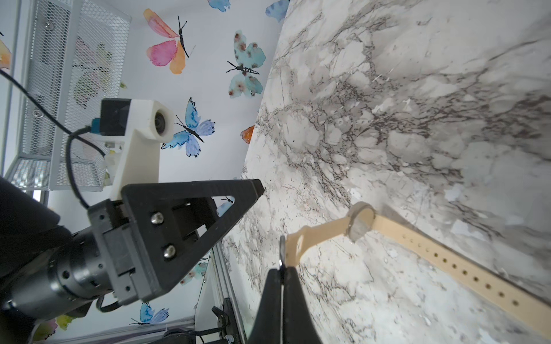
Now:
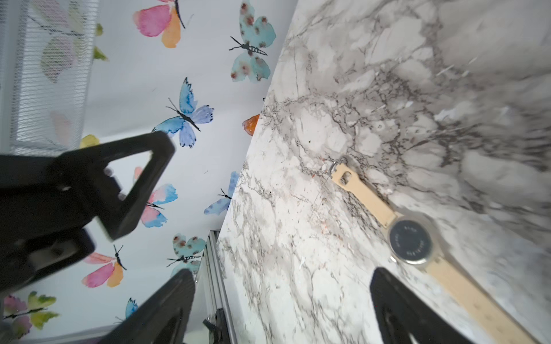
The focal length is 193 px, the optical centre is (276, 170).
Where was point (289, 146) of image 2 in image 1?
[278, 147]
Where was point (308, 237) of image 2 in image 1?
[295, 216]
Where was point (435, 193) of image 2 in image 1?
[374, 163]
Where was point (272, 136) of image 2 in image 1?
[265, 140]
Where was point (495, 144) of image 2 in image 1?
[404, 124]
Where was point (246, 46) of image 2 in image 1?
[241, 67]
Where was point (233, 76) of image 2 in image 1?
[231, 93]
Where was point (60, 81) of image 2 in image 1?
[88, 107]
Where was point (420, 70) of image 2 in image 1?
[363, 78]
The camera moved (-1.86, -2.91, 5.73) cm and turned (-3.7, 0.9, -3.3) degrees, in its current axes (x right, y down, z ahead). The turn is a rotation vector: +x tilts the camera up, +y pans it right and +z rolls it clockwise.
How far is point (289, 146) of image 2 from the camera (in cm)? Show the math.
In image 1: (278, 147)
Lens distortion: small
Corrected for the turn = (278, 147) rotated by (3.7, -0.9, 3.3) degrees = (277, 134)
Parallax in x = 277 − 289 = -12 px
Pixels from centre = 277 − 276 = 1 px
Depth = (focal length × move right − pixels from centre × move ahead) / parallax = (193 × (-1.86) − 1 × 5.73) / (-12) = (-358.98 − 5.73) / (-12) = -364.71 / (-12) = 30.4 cm
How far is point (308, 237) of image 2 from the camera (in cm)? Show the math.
In image 1: (295, 216)
Lens distortion: small
Corrected for the turn = (295, 216) rotated by (3.7, -0.9, 3.3) degrees = (289, 204)
Parallax in y = 204 − 237 = -33 px
Pixels from centre = 204 − 170 = 34 px
Depth = (focal length × move down − pixels from centre × move ahead) / parallax = (193 × (-2.91) − 34 × 5.73) / (-33) = (-561.63 − 194.82) / (-33) = -756.45 / (-33) = 22.9 cm
